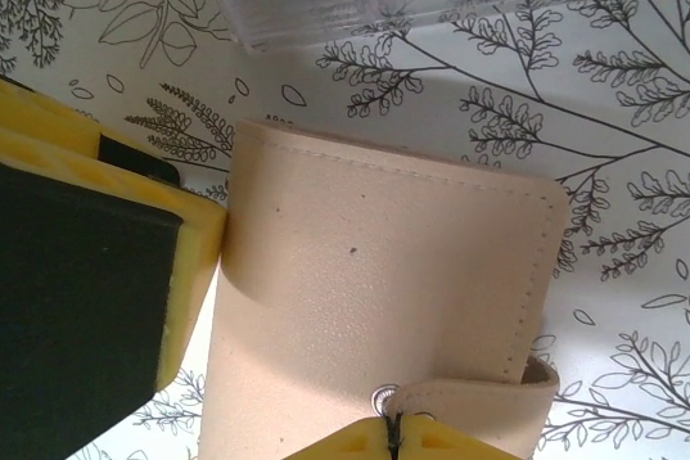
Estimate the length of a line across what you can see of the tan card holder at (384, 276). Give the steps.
Real size ≈ 7.2 cm
Edge pixels: (216, 307), (529, 344)
Apparent size = sqrt((529 - 216)^2 + (344 - 307)^2) = 315 px
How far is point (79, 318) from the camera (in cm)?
7.2
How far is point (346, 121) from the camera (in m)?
0.118
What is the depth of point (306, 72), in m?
0.117
